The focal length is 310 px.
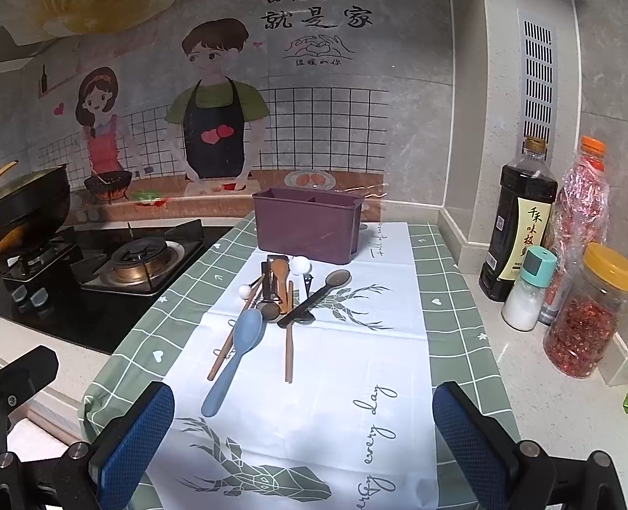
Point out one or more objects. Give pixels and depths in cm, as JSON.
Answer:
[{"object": "blue spoon", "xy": [234, 359], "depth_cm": 33.1}, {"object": "green-checked cloth", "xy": [449, 333], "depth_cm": 36.4}, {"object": "salt shaker", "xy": [529, 289], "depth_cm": 34.8}, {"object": "soy sauce bottle", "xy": [516, 224], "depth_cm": 37.7}, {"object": "desk", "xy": [553, 419], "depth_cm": 22.9}, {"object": "purple utensil holder", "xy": [307, 227], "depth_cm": 52.2}]

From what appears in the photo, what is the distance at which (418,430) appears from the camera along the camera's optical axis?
245mm

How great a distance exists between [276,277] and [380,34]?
55.2 centimetres

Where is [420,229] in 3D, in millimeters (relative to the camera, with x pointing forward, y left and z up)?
(643, -231, 60)

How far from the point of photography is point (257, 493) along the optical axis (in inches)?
7.61

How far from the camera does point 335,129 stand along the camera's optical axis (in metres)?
0.638

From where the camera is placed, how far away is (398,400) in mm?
280

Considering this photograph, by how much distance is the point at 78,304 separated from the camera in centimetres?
41.7

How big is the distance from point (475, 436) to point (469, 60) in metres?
0.611

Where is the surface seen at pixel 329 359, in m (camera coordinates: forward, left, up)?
(0.336, -0.019, -0.118)

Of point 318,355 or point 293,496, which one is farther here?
point 318,355

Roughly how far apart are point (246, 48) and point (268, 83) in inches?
4.18

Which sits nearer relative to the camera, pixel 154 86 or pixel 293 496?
pixel 293 496

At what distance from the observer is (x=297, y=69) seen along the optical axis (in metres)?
0.584

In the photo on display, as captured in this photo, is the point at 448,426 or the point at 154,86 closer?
the point at 448,426

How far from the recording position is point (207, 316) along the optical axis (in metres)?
0.397

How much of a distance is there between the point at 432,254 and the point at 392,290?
5.62 inches

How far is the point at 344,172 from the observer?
0.679 meters
